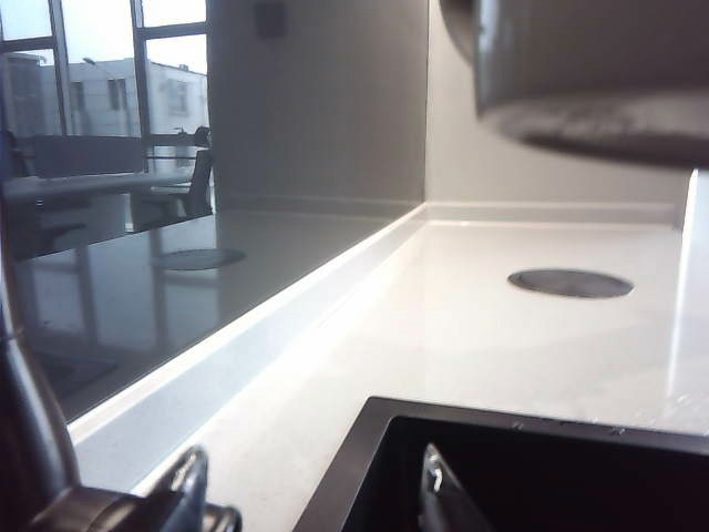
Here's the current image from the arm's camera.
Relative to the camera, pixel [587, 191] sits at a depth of 48.0in.
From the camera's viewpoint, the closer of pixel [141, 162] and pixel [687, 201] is pixel [141, 162].
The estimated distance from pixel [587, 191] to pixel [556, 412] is 38.6in.
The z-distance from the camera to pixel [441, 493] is 3.3in.
